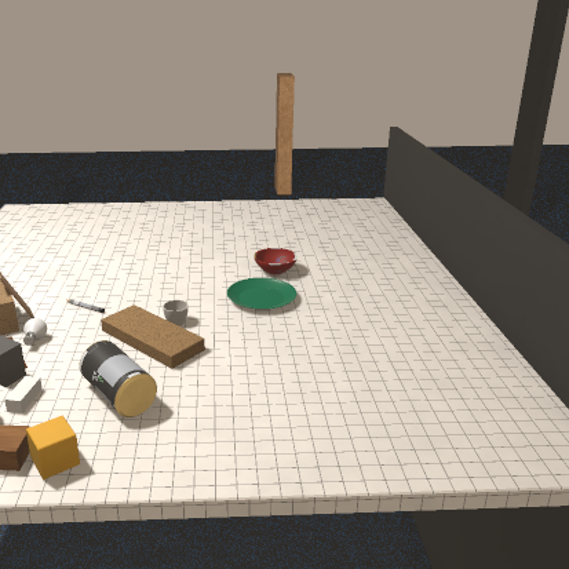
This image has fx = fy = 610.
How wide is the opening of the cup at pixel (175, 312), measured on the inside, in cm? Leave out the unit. 4
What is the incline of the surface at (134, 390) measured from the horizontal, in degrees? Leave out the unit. 89
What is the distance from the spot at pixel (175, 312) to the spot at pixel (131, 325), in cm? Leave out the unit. 8
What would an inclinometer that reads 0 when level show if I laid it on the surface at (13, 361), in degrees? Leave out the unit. 90
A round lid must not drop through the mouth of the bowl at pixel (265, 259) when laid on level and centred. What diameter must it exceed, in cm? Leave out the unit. 8
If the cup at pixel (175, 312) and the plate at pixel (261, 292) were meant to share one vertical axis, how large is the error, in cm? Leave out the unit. 18
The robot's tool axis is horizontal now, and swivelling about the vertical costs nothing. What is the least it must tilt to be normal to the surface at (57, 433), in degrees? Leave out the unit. 89
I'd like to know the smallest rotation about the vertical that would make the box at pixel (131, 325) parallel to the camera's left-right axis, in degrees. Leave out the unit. 38
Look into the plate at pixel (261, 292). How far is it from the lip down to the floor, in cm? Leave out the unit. 1
